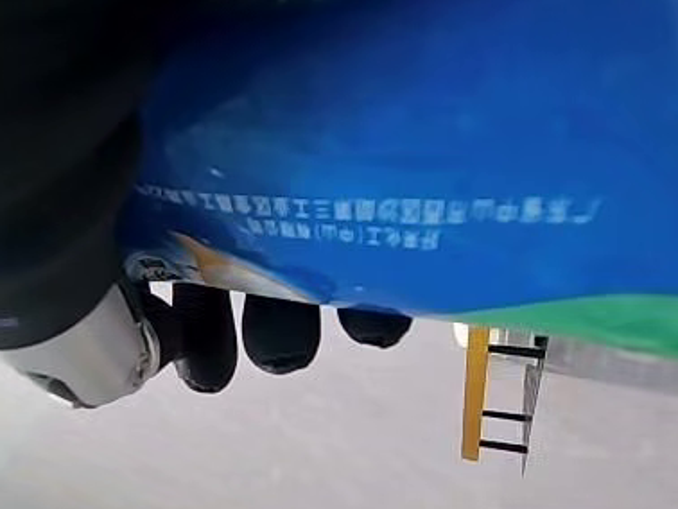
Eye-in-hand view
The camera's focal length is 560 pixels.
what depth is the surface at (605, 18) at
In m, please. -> 0.061 metres
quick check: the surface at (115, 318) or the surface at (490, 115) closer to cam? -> the surface at (490, 115)
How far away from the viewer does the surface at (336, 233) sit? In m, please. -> 0.081 metres
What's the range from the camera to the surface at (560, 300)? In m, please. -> 0.076 metres
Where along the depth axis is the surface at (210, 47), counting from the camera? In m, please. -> 0.074 metres
